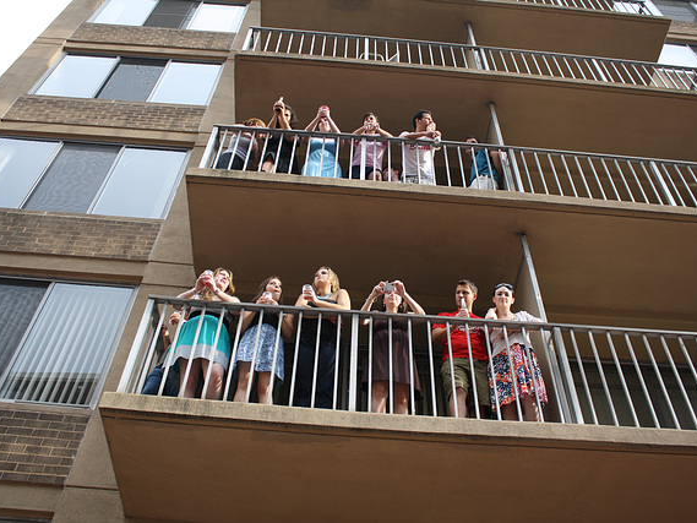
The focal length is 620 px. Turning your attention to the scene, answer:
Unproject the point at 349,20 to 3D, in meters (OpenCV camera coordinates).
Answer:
(0.03, -4.73, 12.23)

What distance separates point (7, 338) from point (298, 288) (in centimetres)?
335

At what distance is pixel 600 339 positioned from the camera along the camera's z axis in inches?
300

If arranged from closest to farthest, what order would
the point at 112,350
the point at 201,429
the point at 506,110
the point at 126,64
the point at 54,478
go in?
the point at 201,429 < the point at 54,478 < the point at 112,350 < the point at 506,110 < the point at 126,64

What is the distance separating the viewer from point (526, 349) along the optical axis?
545 cm

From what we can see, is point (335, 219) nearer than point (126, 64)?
Yes

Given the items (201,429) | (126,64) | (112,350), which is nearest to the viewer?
(201,429)

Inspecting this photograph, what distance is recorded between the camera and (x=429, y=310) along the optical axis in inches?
308

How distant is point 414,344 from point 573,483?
2720mm

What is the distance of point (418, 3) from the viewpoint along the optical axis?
39.6ft

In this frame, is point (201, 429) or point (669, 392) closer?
point (201, 429)

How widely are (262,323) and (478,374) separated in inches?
78.8

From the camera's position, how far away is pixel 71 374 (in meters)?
6.85

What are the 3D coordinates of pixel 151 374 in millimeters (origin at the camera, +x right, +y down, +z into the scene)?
(-1702, 973, 5416)

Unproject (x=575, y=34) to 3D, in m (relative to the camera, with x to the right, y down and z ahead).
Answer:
(4.36, -4.36, 11.92)

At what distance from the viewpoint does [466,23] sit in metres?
12.1

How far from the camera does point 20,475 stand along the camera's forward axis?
19.3 feet

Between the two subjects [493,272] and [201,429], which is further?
[493,272]

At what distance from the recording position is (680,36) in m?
14.4

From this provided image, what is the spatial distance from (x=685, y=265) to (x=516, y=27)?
6.40 metres

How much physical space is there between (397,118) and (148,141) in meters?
3.98

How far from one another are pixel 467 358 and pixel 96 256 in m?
4.98

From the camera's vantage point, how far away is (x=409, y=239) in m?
7.32
